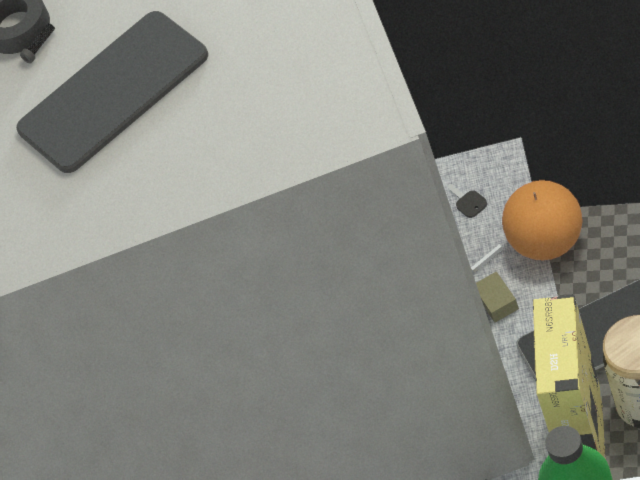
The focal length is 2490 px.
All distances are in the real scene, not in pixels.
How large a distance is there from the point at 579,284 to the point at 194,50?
0.578 m

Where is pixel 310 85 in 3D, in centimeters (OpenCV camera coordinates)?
(-0.8, -12.2, 196.9)

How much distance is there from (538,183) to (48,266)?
0.651 metres

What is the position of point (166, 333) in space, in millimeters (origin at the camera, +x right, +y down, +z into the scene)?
(-124, 76, 2014)

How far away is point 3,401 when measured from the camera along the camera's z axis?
6.643 ft

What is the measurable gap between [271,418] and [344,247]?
0.731ft

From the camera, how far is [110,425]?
2090 mm

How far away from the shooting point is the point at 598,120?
2.827 meters

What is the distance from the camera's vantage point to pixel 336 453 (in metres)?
2.215

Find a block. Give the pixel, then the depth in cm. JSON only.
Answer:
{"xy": [496, 297], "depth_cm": 241.1}

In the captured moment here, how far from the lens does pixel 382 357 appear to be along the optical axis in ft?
6.961

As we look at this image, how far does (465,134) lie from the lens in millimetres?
2870

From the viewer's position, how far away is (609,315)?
2381mm

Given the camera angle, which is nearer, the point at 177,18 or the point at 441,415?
the point at 177,18

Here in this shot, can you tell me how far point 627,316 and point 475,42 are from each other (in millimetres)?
474

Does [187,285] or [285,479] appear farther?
[285,479]

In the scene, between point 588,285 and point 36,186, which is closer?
point 36,186

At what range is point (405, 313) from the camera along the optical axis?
2082mm
